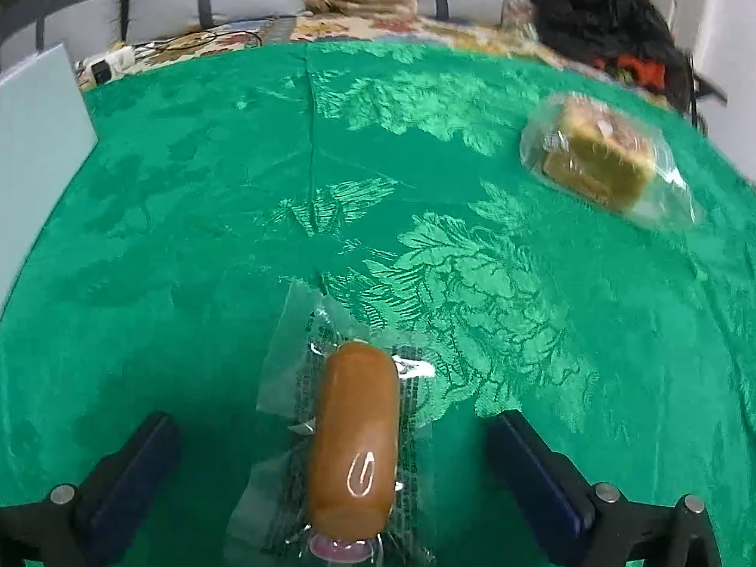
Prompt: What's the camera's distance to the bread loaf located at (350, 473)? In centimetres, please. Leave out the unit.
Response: 8.5

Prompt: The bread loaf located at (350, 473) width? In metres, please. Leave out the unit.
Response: 0.022

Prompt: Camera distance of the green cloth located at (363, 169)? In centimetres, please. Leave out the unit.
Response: 19.5

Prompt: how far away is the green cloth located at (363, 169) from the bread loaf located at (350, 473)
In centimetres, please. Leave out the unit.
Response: 16.3

